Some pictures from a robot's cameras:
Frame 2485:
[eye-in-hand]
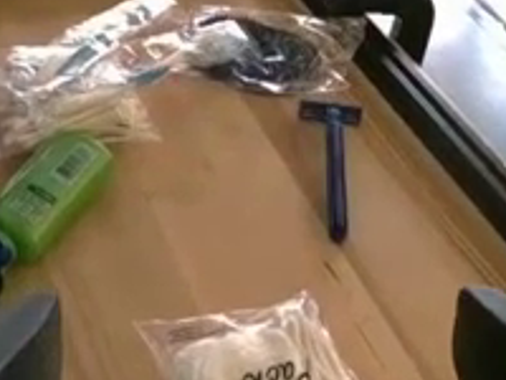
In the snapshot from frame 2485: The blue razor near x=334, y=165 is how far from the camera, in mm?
475 millimeters
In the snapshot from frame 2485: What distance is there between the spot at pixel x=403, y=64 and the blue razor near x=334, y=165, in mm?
126 millimeters
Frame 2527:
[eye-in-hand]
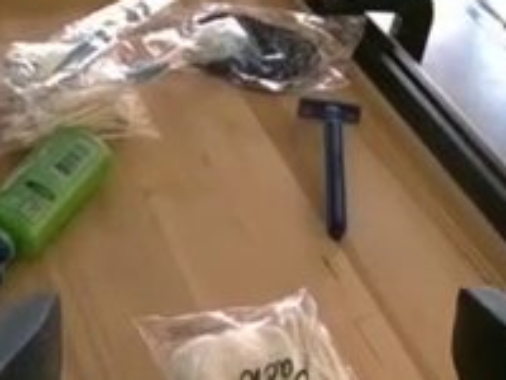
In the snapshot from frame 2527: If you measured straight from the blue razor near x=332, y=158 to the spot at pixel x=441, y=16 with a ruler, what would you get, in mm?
2051 millimeters
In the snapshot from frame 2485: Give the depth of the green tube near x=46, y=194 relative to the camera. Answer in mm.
405 millimeters
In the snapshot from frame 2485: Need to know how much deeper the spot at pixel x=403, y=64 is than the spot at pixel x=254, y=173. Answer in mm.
87 millimeters
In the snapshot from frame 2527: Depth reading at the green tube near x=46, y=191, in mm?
404 millimeters
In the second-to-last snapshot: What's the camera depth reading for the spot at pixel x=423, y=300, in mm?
427 millimeters
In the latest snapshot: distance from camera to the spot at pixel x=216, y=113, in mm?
510 millimeters
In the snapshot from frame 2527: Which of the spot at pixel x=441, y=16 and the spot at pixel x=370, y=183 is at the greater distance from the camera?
the spot at pixel x=441, y=16
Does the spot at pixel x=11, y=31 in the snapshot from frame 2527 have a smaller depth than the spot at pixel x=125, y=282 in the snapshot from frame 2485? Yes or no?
no
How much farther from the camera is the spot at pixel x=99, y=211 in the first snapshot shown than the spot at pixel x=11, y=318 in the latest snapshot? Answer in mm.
343 millimeters
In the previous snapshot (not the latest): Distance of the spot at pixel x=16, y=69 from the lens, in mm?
463 millimeters
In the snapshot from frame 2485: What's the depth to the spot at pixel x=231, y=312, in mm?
368 millimeters
